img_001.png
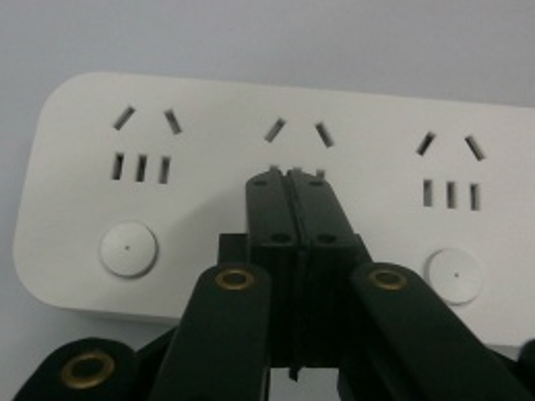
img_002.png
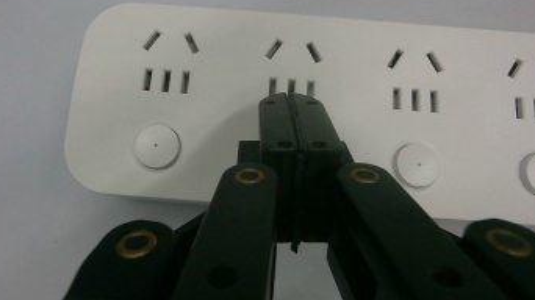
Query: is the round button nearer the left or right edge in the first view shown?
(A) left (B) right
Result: A
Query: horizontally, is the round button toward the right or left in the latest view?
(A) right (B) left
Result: B
